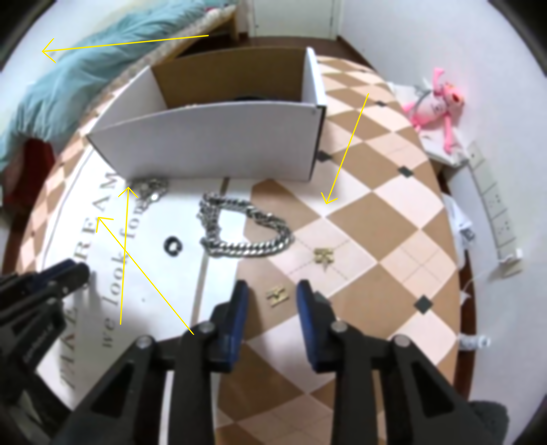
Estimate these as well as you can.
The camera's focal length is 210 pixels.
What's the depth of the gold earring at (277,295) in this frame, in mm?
127 millimeters
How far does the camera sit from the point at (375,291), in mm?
126 millimeters
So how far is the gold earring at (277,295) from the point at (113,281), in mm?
131 millimeters
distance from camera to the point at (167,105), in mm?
208 millimeters
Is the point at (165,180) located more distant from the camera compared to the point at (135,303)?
yep
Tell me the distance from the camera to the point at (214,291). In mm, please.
130 millimeters
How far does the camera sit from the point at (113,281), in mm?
132 millimeters
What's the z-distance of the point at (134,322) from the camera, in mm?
120 millimeters
